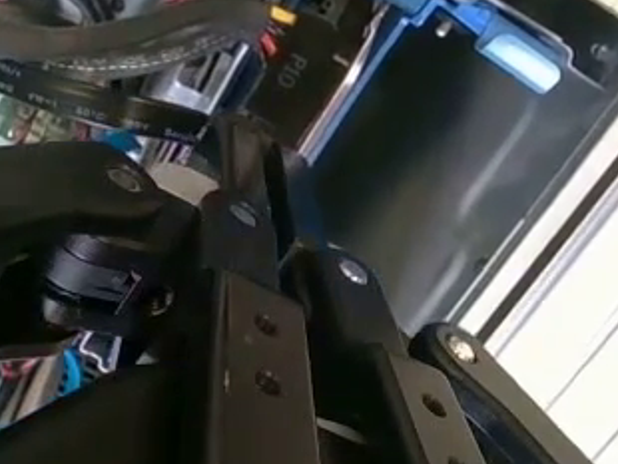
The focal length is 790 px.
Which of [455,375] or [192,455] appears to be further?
[455,375]

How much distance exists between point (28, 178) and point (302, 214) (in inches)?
2.12

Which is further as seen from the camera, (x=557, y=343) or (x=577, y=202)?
(x=557, y=343)

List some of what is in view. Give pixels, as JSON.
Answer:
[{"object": "black disk wire", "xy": [66, 48]}]

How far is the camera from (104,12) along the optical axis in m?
0.284

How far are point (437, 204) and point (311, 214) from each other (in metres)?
0.083

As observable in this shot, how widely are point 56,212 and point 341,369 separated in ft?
0.140

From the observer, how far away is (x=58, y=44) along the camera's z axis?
5.46 inches

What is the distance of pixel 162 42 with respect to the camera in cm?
14.6

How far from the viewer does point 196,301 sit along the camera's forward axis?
98mm

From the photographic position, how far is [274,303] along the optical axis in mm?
100

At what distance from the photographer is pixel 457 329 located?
0.126 m

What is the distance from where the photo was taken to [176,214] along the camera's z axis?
0.118m

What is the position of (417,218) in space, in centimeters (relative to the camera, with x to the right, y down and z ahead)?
(2.9, -0.4, 22.3)

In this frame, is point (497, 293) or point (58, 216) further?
point (497, 293)

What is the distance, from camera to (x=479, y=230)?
0.193 m

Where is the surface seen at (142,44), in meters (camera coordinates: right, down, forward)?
(-0.031, -0.035, 0.144)
